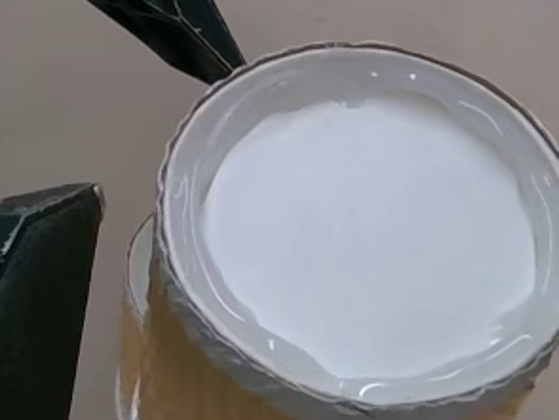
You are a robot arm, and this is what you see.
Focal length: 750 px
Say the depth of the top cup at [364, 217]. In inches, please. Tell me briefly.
The z-distance from the camera to the top cup at [364, 217] is 3.5 in.
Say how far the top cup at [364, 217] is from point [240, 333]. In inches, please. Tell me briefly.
Measured in 3D, the distance from the top cup at [364, 217] to point [240, 333] is 0.8 in.
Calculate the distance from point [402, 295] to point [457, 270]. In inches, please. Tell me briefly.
Straight-line distance, point [402, 295] to point [457, 270]: 0.3 in.
